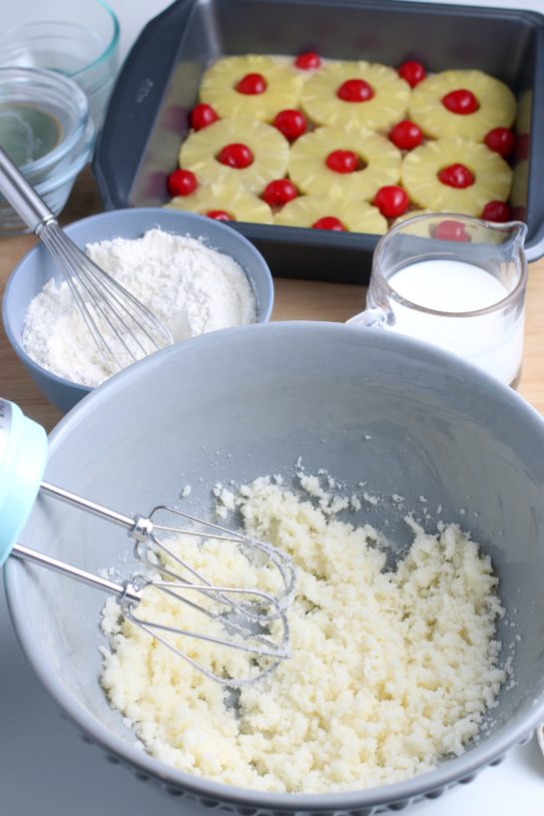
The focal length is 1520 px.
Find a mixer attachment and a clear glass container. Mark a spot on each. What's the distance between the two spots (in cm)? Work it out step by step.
Mixer attachment: pixel (175, 635), depth ≈ 79.3 cm
Clear glass container: pixel (454, 288), depth ≈ 90.1 cm
Gap across the image ≈ 24.7 cm
Depth gap = 90.1 - 79.3 = 10.8 cm
Total distance = sqrt(gap across the image^2 + depth gap^2) = sqrt(24.7^2 + 10.8^2) = 27.0 cm
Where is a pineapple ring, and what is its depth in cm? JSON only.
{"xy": [231, 134], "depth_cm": 111.5}
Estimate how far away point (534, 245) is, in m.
0.946
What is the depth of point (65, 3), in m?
1.165
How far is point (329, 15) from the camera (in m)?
1.128
